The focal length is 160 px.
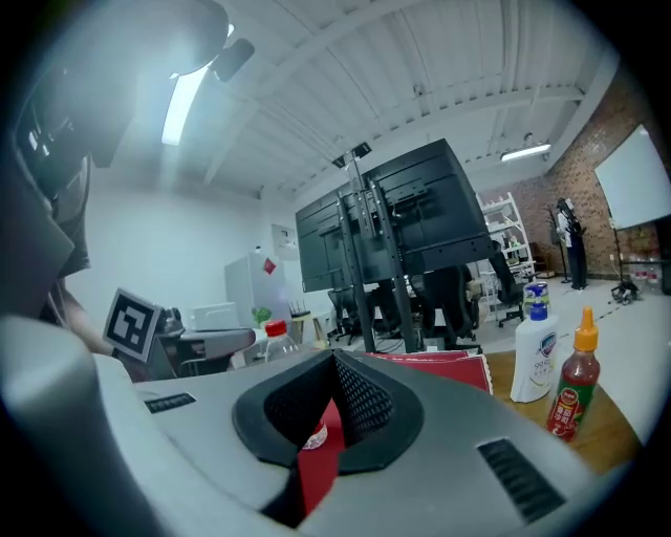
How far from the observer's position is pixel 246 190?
2.439 meters

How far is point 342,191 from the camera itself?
3.437ft

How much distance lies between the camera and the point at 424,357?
0.416m

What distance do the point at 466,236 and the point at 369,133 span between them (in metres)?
2.208

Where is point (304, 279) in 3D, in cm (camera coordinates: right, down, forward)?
(-23.5, 8.4, 122.9)

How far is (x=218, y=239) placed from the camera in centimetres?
192.8

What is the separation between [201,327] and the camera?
2.717 feet

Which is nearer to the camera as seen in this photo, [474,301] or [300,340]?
[474,301]

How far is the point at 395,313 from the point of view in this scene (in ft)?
6.728

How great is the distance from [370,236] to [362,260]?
15.9 centimetres

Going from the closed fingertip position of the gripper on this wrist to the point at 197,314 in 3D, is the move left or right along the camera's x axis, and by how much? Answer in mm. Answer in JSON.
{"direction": "left", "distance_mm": 892}

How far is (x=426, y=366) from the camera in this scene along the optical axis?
1.210 feet

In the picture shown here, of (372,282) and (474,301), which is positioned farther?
(474,301)

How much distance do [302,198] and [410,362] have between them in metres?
3.044

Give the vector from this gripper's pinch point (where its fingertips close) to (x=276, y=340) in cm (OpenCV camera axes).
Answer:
(-8.3, 5.8, 11.9)

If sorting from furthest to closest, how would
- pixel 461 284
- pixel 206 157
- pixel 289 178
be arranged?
pixel 289 178
pixel 206 157
pixel 461 284

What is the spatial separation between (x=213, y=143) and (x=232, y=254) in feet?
5.045

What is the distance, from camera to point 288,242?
2673mm

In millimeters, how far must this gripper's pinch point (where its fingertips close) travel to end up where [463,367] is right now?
441

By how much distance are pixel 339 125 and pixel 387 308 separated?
2583 millimetres

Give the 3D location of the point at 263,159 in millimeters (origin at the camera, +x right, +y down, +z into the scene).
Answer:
(-1064, -1639, 1994)

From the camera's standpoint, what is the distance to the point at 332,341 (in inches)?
117.83

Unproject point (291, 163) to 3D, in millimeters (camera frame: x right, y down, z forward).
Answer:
(-677, -1687, 2210)

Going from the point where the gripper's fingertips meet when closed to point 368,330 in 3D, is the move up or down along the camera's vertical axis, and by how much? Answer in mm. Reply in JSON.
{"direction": "down", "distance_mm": 270}

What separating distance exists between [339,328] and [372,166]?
329.3 cm

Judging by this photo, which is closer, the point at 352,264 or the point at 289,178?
the point at 352,264

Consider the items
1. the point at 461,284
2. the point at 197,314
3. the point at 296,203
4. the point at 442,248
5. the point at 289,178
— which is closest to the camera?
the point at 442,248
